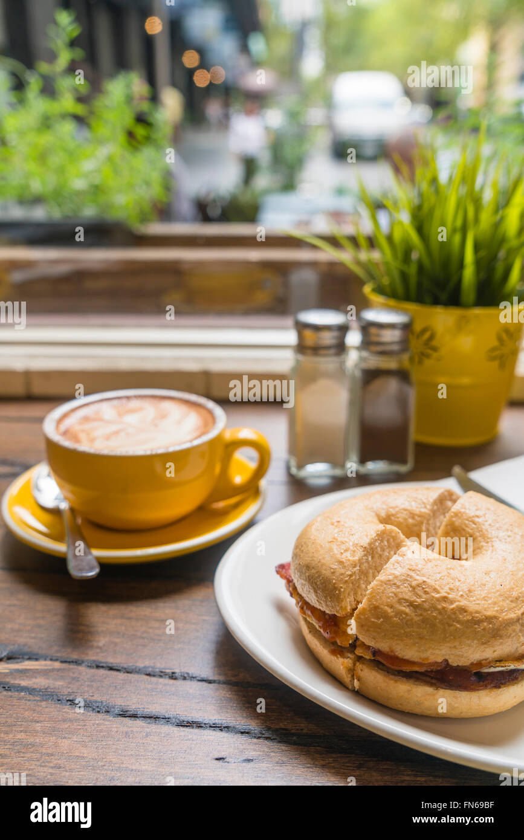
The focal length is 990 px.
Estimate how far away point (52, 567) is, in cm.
54.1
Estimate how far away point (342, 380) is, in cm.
64.3
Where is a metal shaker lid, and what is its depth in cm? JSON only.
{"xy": [385, 330], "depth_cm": 62.0}
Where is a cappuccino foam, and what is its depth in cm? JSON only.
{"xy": [135, 423], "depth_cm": 57.7}
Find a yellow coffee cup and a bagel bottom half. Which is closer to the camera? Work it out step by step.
Yellow coffee cup: pixel (152, 469), depth ≈ 52.6 cm
Bagel bottom half: pixel (329, 654), depth ≈ 43.7 cm
Compare the depths: 43.7 < 52.6
Answer: bagel bottom half
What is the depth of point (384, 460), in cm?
64.5
